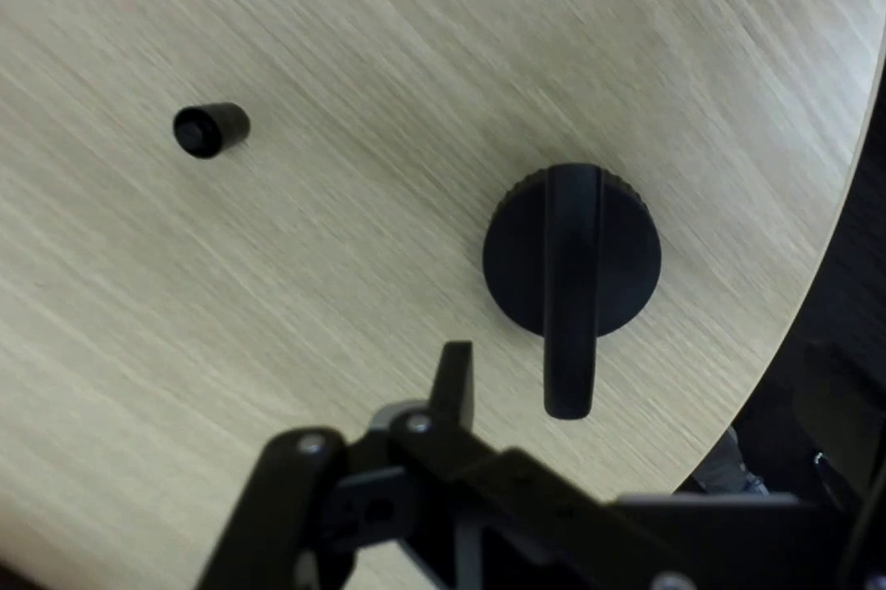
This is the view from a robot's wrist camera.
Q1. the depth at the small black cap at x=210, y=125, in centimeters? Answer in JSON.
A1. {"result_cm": 21.0}

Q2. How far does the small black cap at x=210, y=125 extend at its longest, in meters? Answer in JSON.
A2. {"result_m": 0.027}

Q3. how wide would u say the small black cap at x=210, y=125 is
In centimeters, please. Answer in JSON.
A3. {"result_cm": 1.7}

